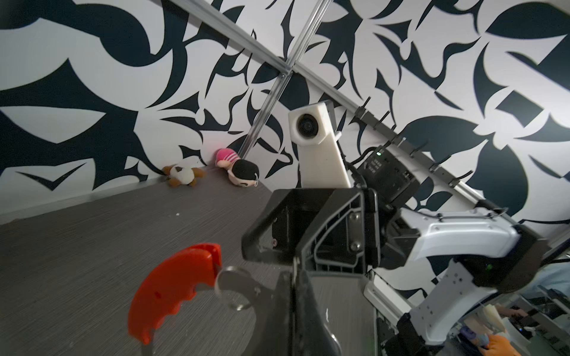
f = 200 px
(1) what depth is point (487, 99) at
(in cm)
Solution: Approximately 61.6cm
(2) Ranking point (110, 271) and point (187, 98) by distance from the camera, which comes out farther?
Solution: Point (187, 98)
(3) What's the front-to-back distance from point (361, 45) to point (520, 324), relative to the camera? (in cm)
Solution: Approximately 33.6cm
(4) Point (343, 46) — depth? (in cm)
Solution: Approximately 72.7cm
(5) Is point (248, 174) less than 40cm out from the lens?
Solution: Nope
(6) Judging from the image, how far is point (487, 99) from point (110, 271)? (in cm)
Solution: Approximately 102.5cm
